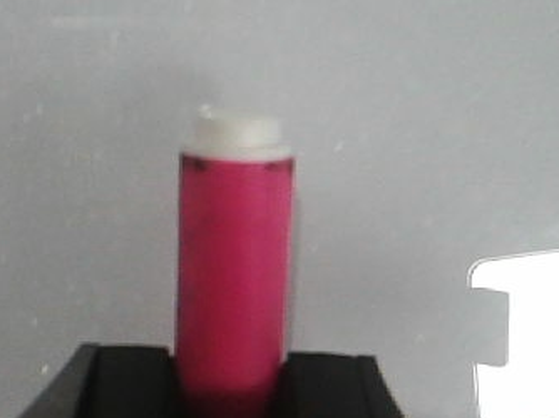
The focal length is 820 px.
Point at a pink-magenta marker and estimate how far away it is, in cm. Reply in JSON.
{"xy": [236, 166], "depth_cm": 9.6}
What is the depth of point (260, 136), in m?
0.098
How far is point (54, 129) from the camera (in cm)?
13.0
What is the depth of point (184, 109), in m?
0.132
